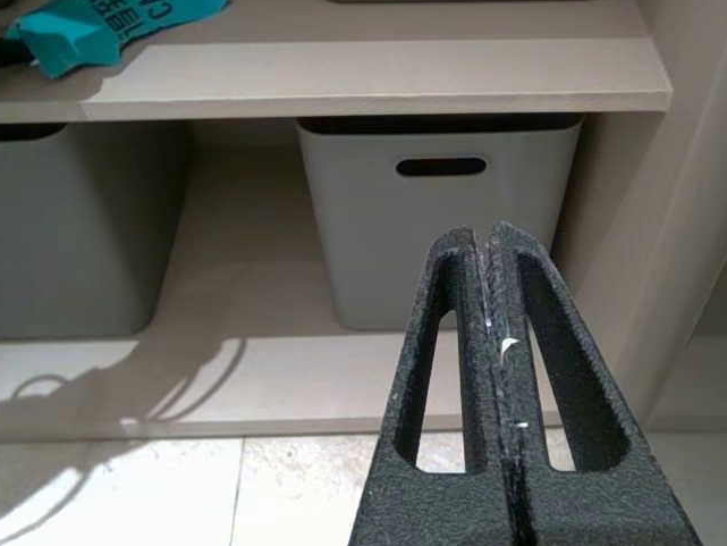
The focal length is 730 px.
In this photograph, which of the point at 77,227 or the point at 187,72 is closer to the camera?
the point at 187,72

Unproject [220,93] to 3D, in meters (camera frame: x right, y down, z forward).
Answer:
(-0.092, -0.117, 0.489)

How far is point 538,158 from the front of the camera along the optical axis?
2.091 ft

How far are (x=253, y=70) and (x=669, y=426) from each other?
0.377m

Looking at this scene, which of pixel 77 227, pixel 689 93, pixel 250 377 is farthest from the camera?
pixel 250 377

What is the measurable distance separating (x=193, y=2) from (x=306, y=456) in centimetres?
46.5

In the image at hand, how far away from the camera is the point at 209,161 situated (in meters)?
1.035

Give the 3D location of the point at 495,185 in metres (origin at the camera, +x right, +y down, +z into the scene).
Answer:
(0.120, -0.080, 0.662)

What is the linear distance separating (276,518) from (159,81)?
44.7 cm

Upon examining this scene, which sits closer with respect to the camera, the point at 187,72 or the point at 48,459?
the point at 187,72

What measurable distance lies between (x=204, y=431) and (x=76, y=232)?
0.246 metres

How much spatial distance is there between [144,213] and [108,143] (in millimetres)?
125

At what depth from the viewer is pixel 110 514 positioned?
2.488 feet

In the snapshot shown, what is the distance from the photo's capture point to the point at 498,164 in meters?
0.641

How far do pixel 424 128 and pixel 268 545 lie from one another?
0.427m

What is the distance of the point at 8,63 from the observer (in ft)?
1.646

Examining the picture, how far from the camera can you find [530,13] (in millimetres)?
539

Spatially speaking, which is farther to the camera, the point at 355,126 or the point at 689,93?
the point at 355,126

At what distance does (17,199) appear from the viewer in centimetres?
67.9

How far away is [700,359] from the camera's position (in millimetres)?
454

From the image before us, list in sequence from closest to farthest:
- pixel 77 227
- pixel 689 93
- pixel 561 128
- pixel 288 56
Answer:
pixel 689 93 < pixel 288 56 < pixel 561 128 < pixel 77 227

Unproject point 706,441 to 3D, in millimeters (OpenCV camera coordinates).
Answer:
(213, 104, 441)

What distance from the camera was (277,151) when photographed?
104.5 cm
